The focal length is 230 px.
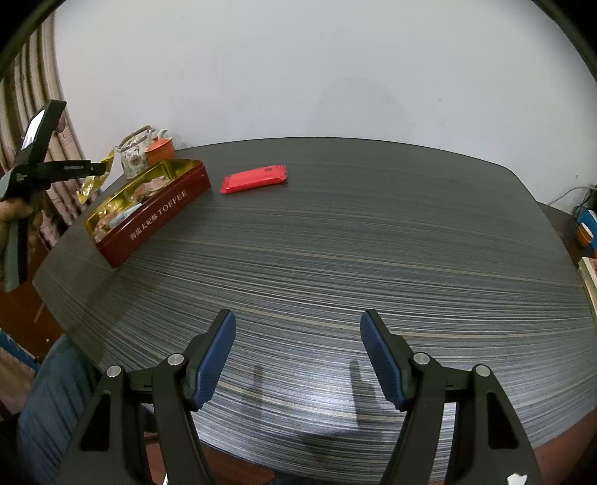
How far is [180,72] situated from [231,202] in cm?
48.9

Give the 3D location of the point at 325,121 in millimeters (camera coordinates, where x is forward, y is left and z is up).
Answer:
(487, -66, 315)

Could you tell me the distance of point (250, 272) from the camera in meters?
0.250

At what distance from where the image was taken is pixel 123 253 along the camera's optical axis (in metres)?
0.287

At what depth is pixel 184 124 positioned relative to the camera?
563 mm

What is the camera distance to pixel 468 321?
0.177m

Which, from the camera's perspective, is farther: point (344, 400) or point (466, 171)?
point (466, 171)

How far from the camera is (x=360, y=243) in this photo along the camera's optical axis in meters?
0.262

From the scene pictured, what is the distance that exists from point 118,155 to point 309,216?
95.0 centimetres

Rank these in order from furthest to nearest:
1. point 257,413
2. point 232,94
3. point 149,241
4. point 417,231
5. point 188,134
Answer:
point 188,134
point 232,94
point 149,241
point 417,231
point 257,413

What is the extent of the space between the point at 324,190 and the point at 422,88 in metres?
0.353

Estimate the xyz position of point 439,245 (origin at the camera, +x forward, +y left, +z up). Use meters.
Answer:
(0.246, -0.173, 0.009)

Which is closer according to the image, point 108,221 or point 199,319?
point 199,319

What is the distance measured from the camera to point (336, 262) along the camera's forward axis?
24.8 centimetres

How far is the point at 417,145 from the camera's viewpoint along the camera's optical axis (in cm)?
45.9

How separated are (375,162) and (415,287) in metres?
0.281

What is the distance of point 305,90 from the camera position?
0.439 meters
